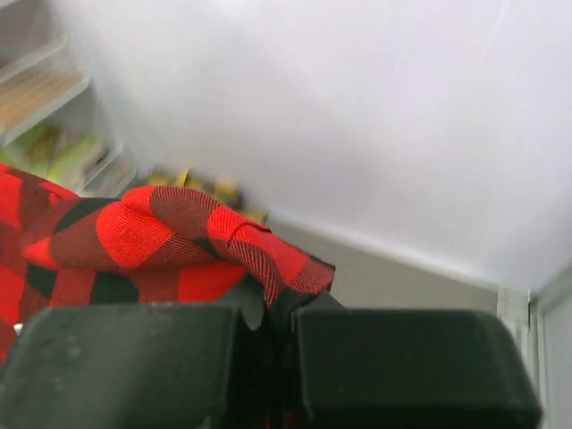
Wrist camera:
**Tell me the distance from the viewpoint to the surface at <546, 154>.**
42.9 centimeters.

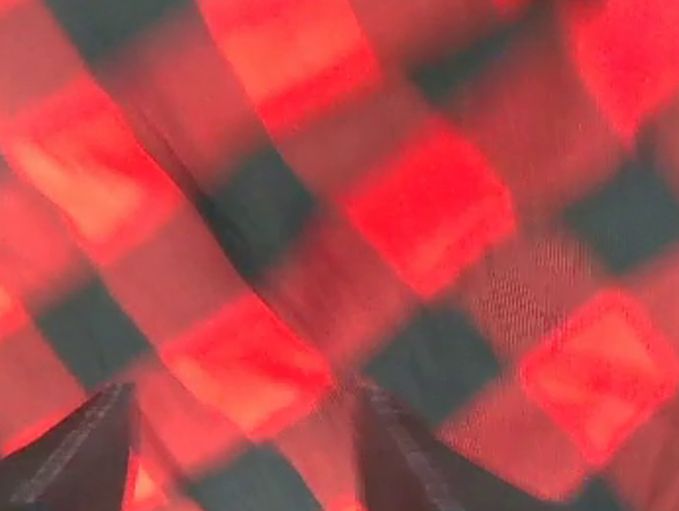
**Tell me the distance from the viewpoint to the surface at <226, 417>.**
25.8 centimeters.

